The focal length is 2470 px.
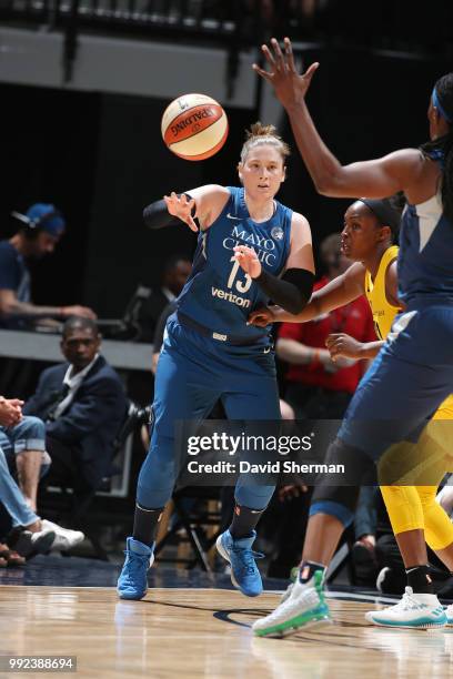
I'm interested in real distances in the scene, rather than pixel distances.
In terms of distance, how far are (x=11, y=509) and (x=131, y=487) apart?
6370mm

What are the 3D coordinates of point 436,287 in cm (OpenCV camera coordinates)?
(69, -17, 810)

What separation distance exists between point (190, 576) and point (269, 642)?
16.5 feet

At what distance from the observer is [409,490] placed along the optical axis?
9867mm

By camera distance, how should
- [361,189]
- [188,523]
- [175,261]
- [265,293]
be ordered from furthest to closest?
[175,261] > [188,523] > [265,293] > [361,189]

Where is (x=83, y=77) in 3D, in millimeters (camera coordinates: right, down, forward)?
(-1258, -2315, 21750)

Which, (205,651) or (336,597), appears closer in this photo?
(205,651)

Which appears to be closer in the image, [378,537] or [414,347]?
[414,347]

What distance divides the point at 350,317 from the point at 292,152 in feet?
17.5

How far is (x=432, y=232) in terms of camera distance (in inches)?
315

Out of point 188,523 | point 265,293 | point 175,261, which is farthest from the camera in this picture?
point 175,261

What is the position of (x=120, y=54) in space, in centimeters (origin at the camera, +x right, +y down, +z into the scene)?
(-94, -252, 2180)

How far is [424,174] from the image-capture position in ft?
25.9

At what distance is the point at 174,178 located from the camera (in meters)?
26.8

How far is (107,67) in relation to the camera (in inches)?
858

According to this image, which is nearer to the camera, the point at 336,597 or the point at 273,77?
the point at 273,77

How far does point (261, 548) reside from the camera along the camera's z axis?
59.4 feet

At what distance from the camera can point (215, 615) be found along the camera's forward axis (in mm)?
9852

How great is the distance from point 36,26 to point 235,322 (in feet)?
38.8

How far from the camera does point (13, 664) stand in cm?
686

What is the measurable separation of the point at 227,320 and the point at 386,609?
4.71 feet

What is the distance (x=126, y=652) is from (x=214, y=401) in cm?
313

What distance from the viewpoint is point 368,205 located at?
402 inches
